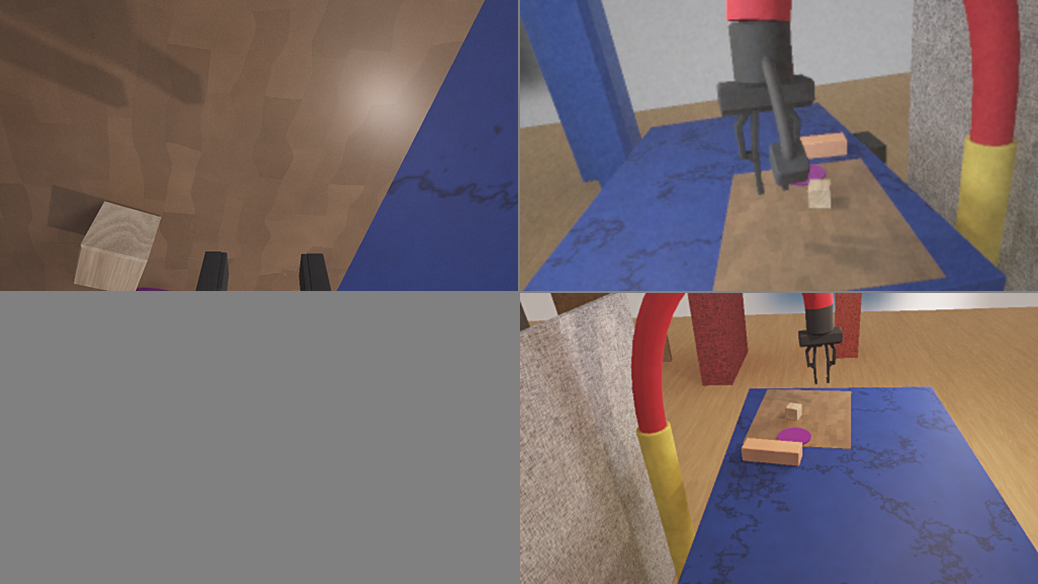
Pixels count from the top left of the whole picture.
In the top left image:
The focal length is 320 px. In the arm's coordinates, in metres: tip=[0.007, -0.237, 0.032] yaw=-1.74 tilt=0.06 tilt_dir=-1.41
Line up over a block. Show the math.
Block: at (115, 248)
Spot straight below the gripper: (257, 150)
Error right in the image ~ -0.078 m
Error up in the image ~ -0.042 m
Image right, in the arm's axes = (cos(yaw), sin(yaw)) = (cos(-1.74), sin(-1.74)) = (-0.168, -0.986)
Image up, in the arm's axes = (-sin(yaw), cos(yaw)) = (0.986, -0.168)
Move = error right * image right + error up * image up = -0.078 * (-0.168, -0.986) + (-0.042) * (0.986, -0.168) = (-0.028, 0.084) m
Target = tip + move = (0.007, -0.237) + (-0.028, 0.084) = (-0.021, -0.153) m
Length of the move = sqrt((-0.028)**2 + 0.084**2) = 0.089 m
Already lined up (within 0.02 m)? 0.089 >= 0.02, so no
